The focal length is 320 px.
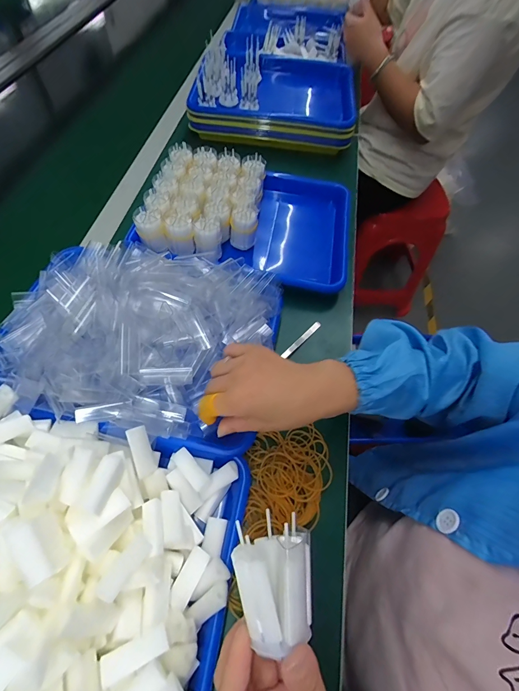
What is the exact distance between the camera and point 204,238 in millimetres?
469

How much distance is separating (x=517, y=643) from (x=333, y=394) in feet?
0.630

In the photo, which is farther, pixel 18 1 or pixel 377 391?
pixel 18 1

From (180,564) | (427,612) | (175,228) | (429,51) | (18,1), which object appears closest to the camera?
(427,612)

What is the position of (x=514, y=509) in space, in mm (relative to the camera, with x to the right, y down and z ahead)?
(182, 117, 231)

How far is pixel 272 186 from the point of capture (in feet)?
1.981

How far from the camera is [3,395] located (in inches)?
13.11

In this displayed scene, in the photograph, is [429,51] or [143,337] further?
[429,51]

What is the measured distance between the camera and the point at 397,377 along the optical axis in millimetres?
305

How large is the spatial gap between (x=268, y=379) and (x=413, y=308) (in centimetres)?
136.6

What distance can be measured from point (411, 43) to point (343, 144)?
55.2 cm

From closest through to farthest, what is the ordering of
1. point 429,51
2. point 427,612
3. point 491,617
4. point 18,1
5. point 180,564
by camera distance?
point 491,617, point 427,612, point 180,564, point 429,51, point 18,1

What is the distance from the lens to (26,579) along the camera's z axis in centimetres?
23.2

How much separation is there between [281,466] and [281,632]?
16.7 centimetres

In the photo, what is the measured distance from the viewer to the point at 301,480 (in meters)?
0.353

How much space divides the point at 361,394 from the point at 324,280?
27.5cm

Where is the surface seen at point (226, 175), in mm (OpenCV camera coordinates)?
(-55, -278, 532)

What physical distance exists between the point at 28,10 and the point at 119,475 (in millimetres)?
2259

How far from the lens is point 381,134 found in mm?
945

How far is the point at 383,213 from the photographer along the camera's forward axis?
1.093m

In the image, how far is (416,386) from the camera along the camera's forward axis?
0.312m

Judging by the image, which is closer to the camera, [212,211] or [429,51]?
[212,211]

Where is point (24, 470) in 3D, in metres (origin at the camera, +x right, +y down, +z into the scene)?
(-0.213, 0.113, 0.294)
